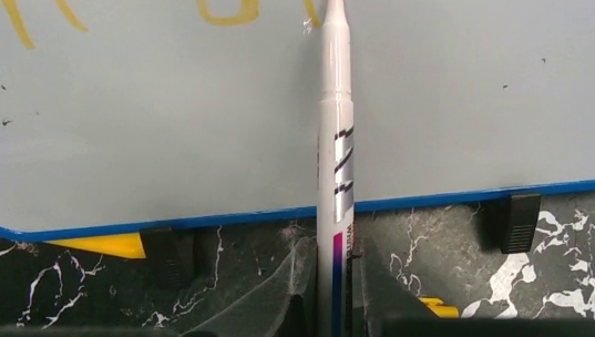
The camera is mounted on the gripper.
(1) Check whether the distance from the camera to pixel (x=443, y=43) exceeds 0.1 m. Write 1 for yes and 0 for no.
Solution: 1
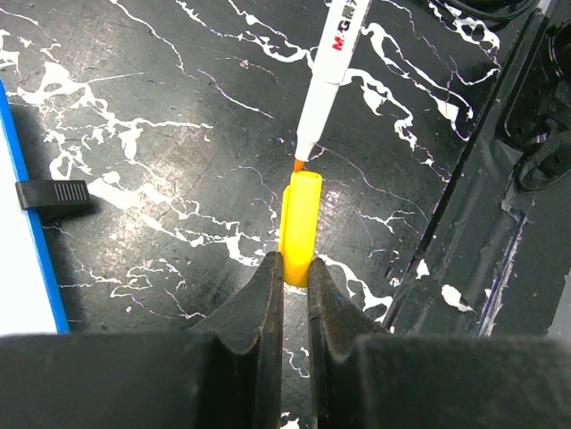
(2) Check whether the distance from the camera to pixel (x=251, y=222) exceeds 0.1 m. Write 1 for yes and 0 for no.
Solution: 1
